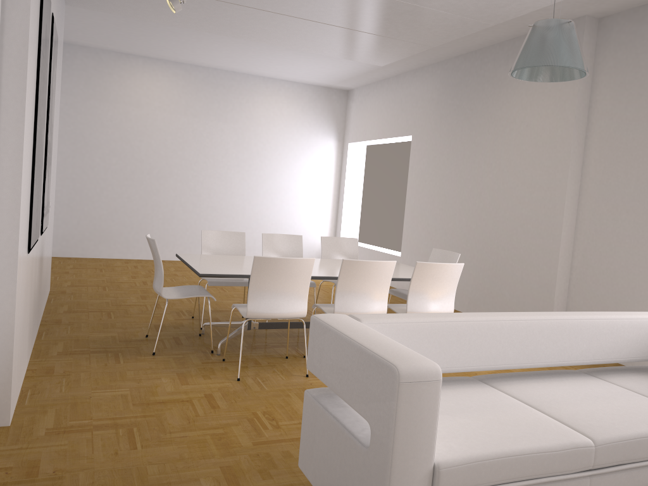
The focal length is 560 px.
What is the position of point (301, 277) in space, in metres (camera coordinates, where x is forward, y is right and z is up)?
(4.20, -0.17, -0.35)

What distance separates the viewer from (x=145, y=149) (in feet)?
32.0

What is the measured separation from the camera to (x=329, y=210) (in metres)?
11.2

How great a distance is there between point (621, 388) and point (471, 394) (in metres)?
0.91

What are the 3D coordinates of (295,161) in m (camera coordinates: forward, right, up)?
(10.84, -0.56, 1.36)

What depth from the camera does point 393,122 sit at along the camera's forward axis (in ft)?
31.0

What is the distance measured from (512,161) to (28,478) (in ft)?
19.3

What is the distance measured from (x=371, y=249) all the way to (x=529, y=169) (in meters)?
3.87

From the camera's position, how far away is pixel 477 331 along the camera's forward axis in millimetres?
2766

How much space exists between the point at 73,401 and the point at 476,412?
2.46 metres

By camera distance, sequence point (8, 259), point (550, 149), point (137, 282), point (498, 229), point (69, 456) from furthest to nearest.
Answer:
point (137, 282), point (498, 229), point (550, 149), point (8, 259), point (69, 456)

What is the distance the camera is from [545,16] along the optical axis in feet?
19.7

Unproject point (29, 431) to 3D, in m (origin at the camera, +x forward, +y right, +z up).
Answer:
(3.02, -1.58, -1.08)

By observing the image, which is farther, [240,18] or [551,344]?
[240,18]

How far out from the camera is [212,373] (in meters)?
4.20

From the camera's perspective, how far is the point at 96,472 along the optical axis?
2.66 metres

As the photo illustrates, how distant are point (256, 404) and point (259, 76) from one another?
25.9 ft

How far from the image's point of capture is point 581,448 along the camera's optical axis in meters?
2.21

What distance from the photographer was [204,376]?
411 cm

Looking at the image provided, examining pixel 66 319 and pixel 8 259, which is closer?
pixel 8 259

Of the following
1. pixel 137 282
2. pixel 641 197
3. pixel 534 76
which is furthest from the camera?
pixel 137 282

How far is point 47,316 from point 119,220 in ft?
14.6

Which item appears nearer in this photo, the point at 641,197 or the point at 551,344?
the point at 551,344
